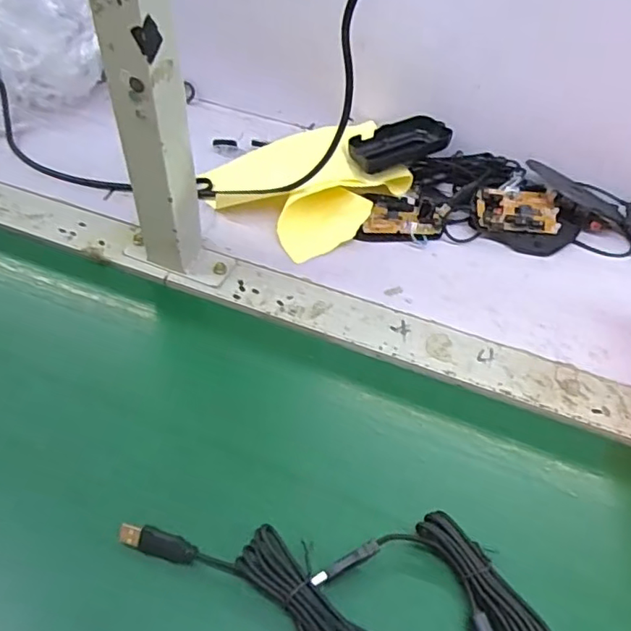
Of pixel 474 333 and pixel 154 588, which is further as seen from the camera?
pixel 474 333

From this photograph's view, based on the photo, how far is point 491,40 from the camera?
1.842ft

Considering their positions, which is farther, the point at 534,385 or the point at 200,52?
the point at 200,52

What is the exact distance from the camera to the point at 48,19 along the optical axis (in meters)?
0.616

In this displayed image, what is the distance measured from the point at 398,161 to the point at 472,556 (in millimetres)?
384

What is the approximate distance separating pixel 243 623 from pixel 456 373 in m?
0.236

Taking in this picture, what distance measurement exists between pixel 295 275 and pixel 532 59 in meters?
0.331

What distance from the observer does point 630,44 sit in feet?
1.872

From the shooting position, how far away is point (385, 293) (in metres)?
0.504

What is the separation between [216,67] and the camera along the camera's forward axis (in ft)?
2.260

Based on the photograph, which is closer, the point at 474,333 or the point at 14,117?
the point at 474,333

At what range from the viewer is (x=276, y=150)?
1.943 ft

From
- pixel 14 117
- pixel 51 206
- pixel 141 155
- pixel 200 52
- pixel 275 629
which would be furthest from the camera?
pixel 200 52

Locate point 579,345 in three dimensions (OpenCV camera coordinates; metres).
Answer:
(0.221, 0.025, 0.477)

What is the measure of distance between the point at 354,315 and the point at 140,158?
8.24 inches

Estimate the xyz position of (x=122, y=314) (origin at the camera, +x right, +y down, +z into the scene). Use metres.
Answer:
(-0.160, -0.001, 0.472)

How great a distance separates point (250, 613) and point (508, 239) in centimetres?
40.1

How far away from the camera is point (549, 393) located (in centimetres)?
44.2

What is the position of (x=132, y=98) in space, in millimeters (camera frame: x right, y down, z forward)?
(-123, -145, 382)

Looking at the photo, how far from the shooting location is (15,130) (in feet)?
1.991

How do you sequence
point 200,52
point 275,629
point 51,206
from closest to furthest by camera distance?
point 275,629, point 51,206, point 200,52

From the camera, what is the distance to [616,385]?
453 millimetres

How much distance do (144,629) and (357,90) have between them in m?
0.543
